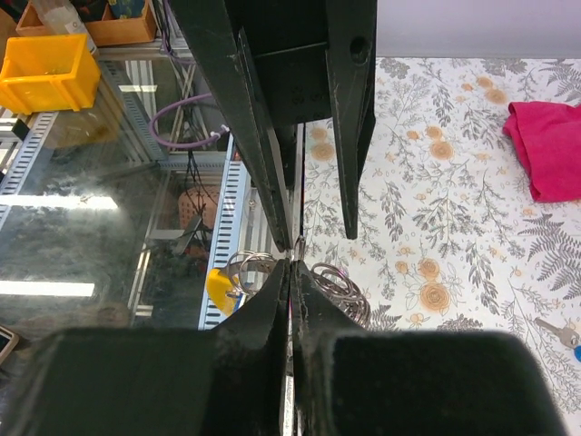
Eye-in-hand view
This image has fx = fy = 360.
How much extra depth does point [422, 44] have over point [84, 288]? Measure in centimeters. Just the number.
26.5

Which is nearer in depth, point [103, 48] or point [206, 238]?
point [206, 238]

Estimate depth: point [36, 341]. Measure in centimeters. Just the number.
46.3

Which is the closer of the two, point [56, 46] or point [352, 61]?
point [352, 61]

